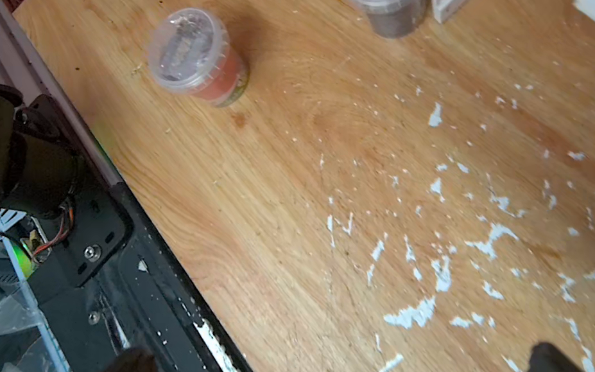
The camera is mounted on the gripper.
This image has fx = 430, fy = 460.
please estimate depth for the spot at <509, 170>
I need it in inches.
11.9 in
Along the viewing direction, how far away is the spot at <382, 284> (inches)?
12.7 in
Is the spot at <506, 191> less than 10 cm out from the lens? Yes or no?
no
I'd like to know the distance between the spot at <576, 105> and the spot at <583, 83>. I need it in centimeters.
1.7 cm
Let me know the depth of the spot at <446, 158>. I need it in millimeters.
321 mm
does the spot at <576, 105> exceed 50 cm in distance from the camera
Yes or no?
no
